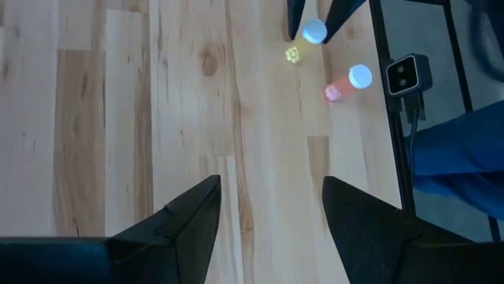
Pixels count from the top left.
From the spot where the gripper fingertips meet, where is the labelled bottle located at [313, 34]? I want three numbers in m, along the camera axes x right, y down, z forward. (0.055, -0.139, 0.167)
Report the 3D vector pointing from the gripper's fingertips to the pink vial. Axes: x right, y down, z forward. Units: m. (0.106, -0.089, 0.174)
